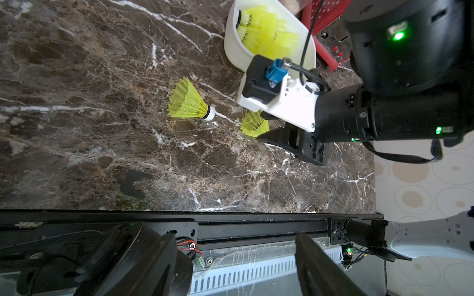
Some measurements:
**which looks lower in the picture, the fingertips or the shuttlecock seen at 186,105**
the fingertips

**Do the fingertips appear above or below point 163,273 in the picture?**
above

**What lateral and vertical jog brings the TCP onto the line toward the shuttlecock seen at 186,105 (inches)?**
left: 2.9 in; up: 1.1 in

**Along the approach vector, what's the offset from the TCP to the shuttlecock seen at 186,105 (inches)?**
about 7.6 in

